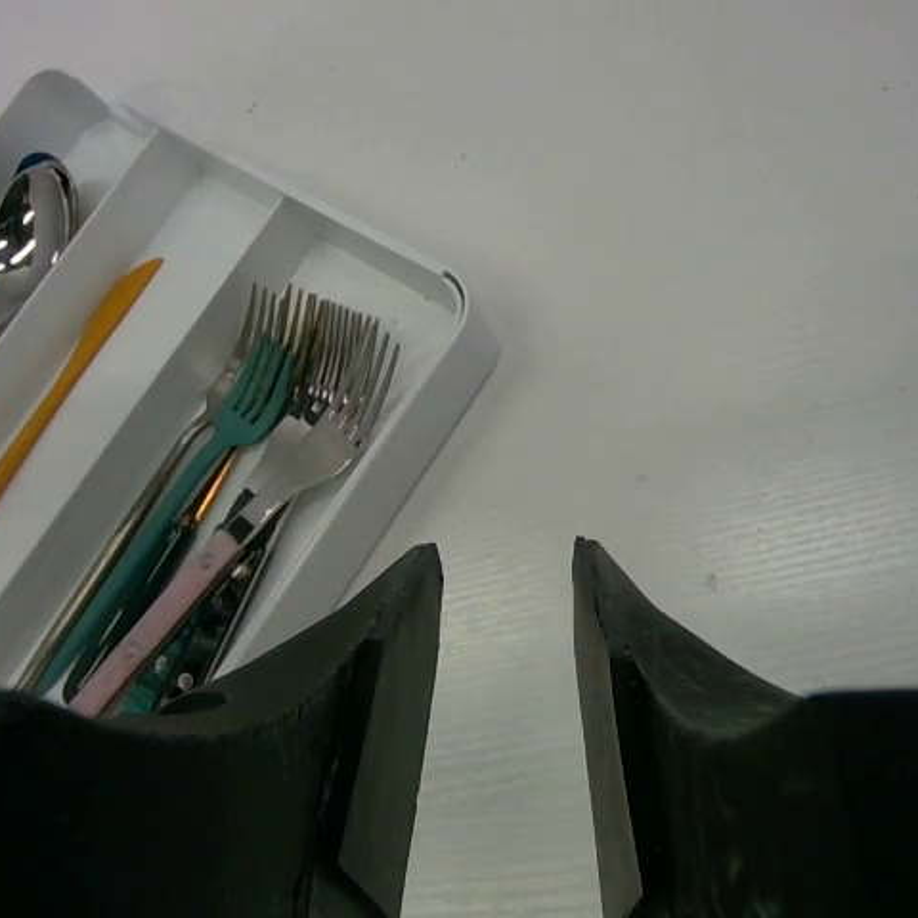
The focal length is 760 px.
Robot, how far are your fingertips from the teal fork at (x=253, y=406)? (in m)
0.202 meters
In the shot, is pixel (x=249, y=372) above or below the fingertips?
Above
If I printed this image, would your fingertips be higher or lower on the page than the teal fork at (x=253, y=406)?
Lower
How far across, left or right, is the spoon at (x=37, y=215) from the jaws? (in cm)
Left: 21.9 centimeters
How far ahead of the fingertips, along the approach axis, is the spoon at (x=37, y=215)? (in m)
0.226 meters
